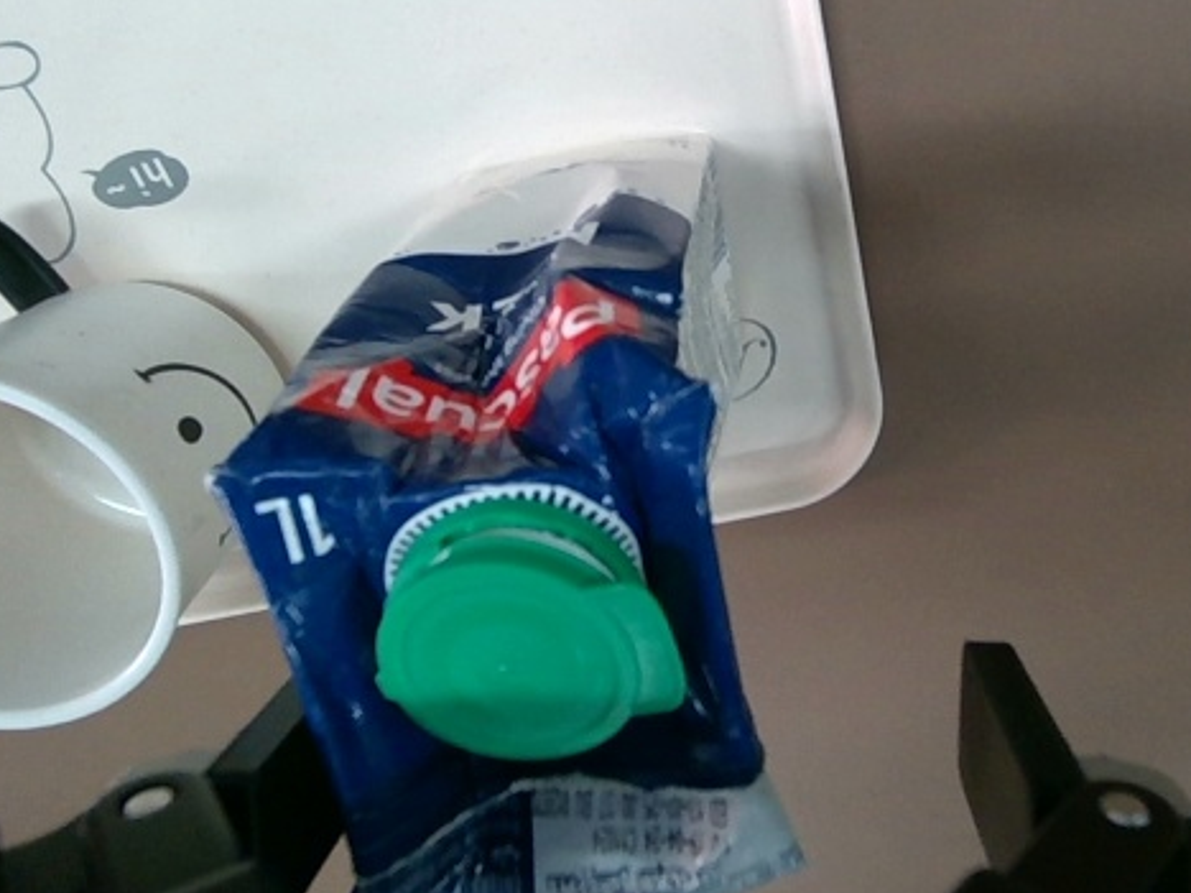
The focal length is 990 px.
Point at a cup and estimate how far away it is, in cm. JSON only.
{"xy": [80, 419], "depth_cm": 21.9}
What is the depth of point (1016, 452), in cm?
32.8
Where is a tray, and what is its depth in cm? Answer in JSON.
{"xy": [238, 49], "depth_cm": 27.5}
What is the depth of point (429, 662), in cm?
10.9
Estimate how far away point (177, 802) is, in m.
0.11
